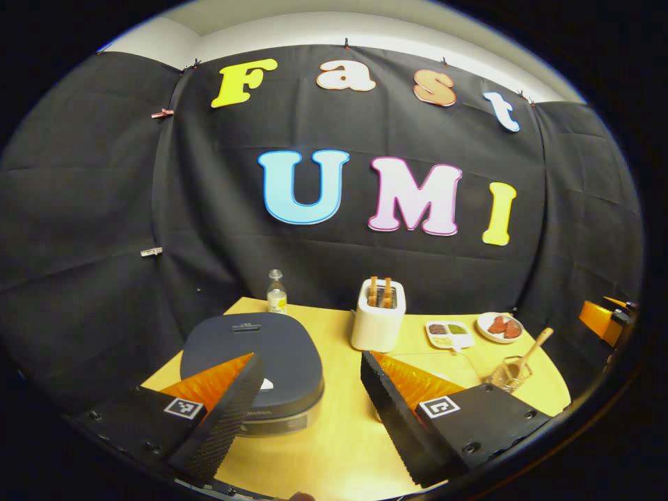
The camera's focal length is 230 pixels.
the spot at pixel x=204, y=248 depth estimate ... 0.812 m.
the spot at pixel x=354, y=249 z-depth ... 0.794 m.
depth of the spot at pixel x=210, y=191 ... 0.747 m.
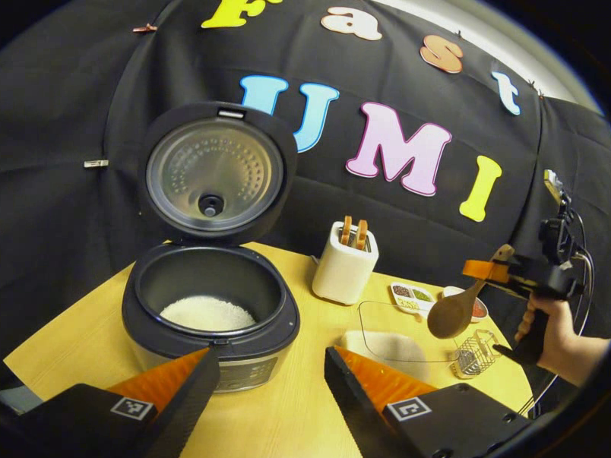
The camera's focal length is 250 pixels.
the black rice cooker at pixel x=210, y=320 depth estimate ... 0.352 m.
the spot at pixel x=416, y=210 z-depth ... 0.812 m.
depth of the spot at pixel x=403, y=295 ... 0.688 m.
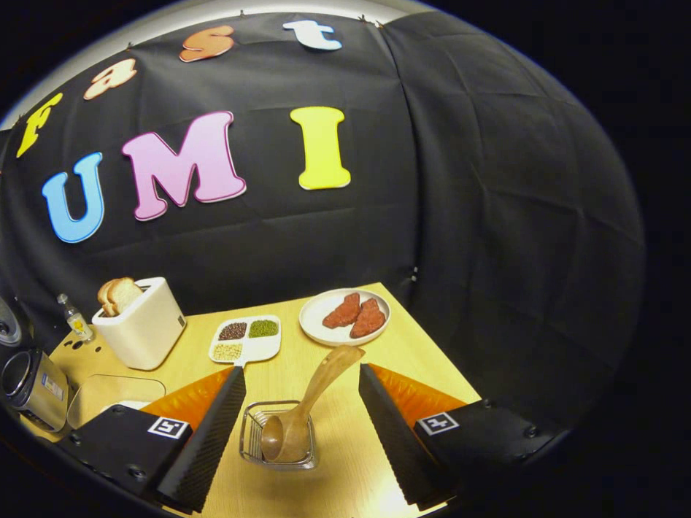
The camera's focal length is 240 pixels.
the spot at pixel x=461, y=187 depth estimate ... 0.676 m.
the white toaster at pixel x=141, y=330 z-depth ... 0.308 m.
depth of the spot at pixel x=207, y=171 ... 0.512 m.
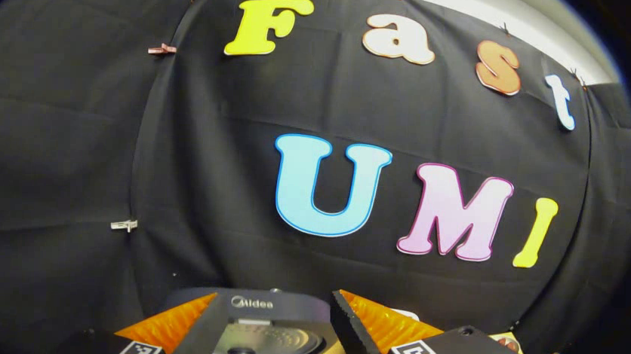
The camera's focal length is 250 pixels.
the spot at pixel x=214, y=45 depth estimate ... 0.713 m.
the spot at pixel x=143, y=229 z-depth ... 0.684 m.
depth of the spot at pixel x=160, y=135 ... 0.703 m.
